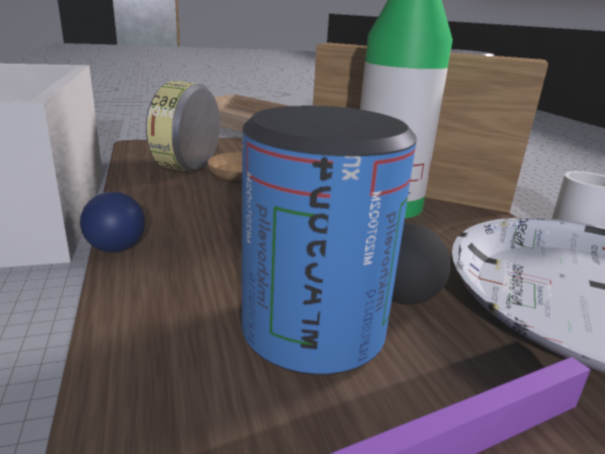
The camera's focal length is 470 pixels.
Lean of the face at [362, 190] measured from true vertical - 0°
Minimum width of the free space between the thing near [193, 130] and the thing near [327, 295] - 20.4 cm
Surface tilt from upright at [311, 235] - 0°
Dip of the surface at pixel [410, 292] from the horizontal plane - 77°
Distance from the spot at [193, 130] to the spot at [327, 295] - 29.4 cm
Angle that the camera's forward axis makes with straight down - 65°
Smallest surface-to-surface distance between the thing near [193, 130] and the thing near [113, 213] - 11.2 cm
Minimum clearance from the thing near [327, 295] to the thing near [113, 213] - 9.5 cm
